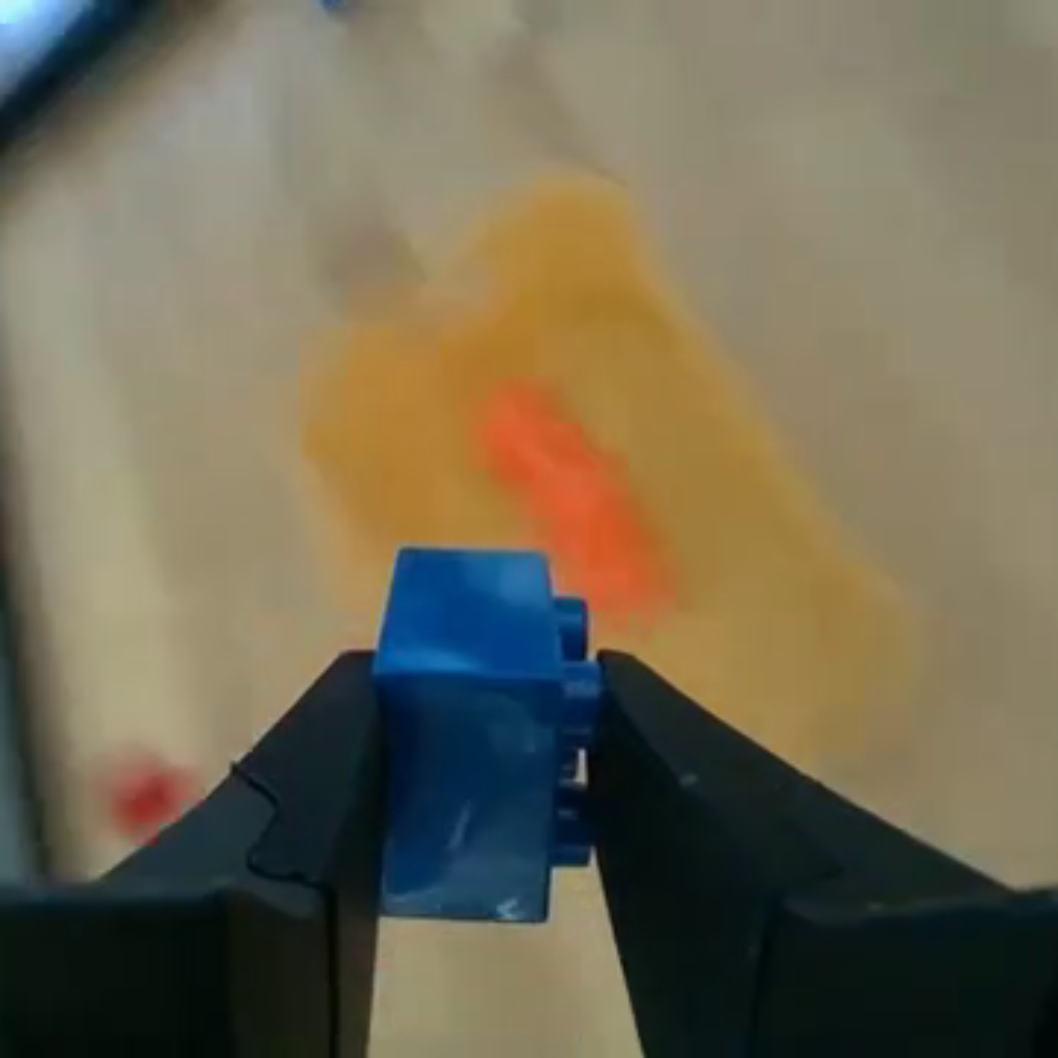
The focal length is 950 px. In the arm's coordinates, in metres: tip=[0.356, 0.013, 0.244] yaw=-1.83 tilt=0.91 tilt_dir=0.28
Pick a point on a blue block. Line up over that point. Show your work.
Blue block: pixel (477, 733)
Going straight down, the gripper lands at: (490, 703)
Error right in the picture ≈ 0.006 m
Error up in the picture ≈ -0.006 m
Picture right, in the arm's axes = (cos(yaw), sin(yaw)) = (cos(-1.83), sin(-1.83)) = (-0.256, -0.967)
Picture up, in the arm's axes = (-sin(yaw), cos(yaw)) = (0.967, -0.256)
Move = error right × picture right + error up × picture up = 0.006 × (-0.256, -0.967) + (-0.006) × (0.967, -0.256) = (-0.007, -0.004) m
Goal = tip + move = (0.356, 0.013) + (-0.007, -0.004) = (0.349, 0.009) m
Length of the move = √((-0.007)² + (-0.004)²) = 0.008 m
Lined up already (within 0.02 m)? 0.008 < 0.02, so yes
